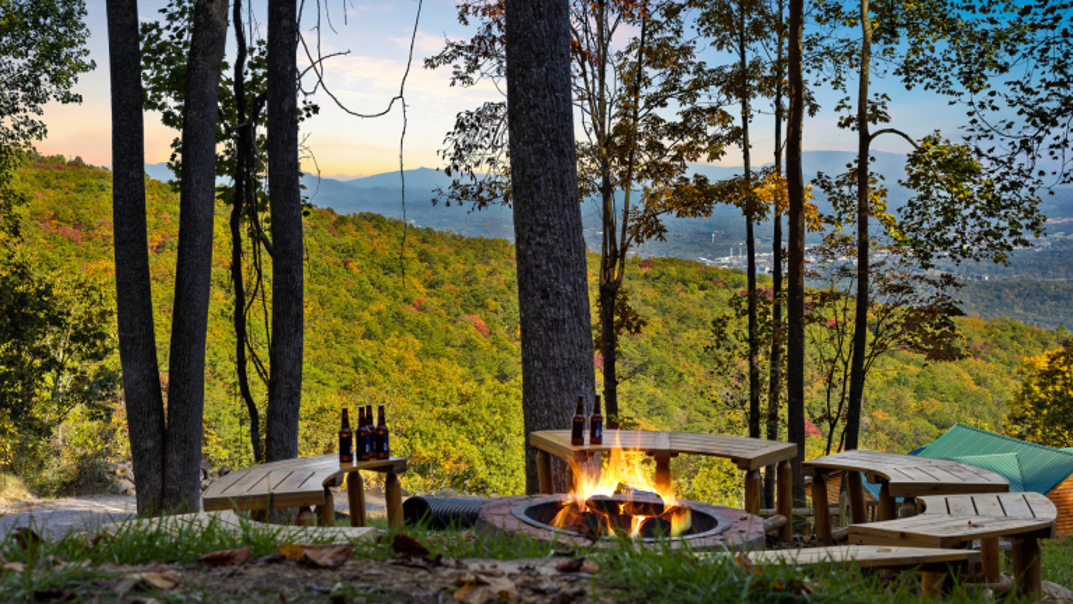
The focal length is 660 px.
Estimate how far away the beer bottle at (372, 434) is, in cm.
339.1
